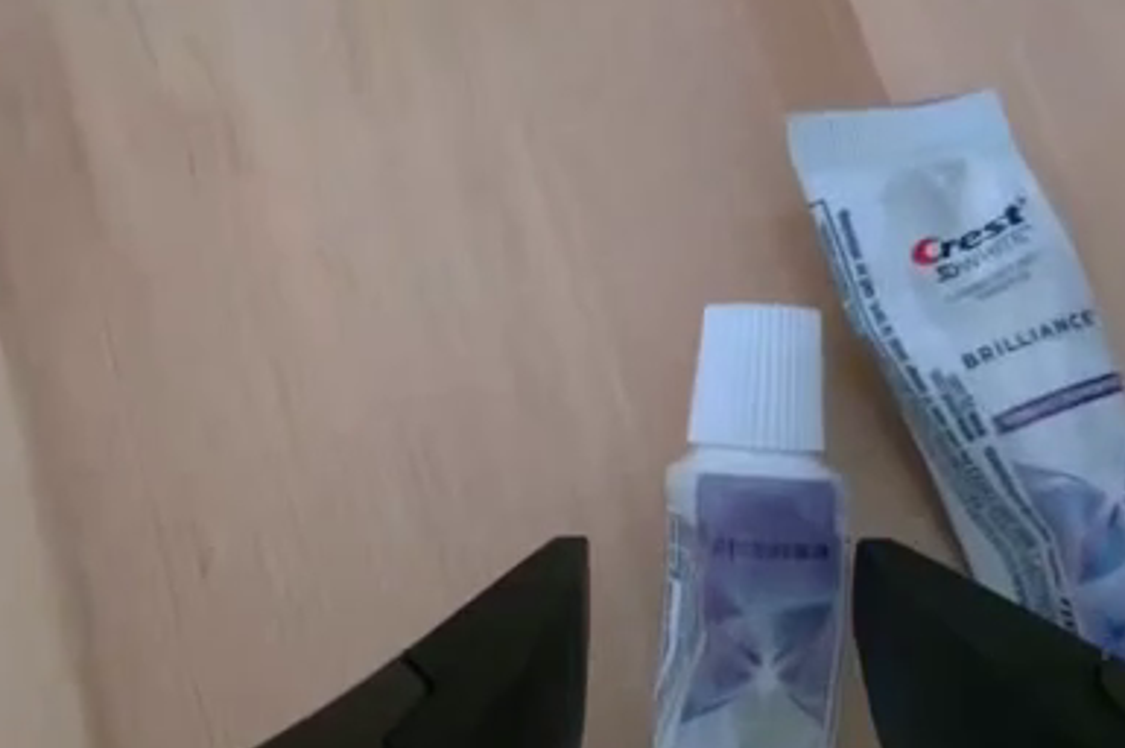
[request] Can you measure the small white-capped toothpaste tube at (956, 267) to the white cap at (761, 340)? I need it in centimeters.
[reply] 2.8cm
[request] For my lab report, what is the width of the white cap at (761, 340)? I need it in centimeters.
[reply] 1.5cm
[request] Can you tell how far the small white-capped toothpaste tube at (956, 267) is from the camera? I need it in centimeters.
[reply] 12.0cm
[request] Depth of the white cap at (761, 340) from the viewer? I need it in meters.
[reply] 0.114m
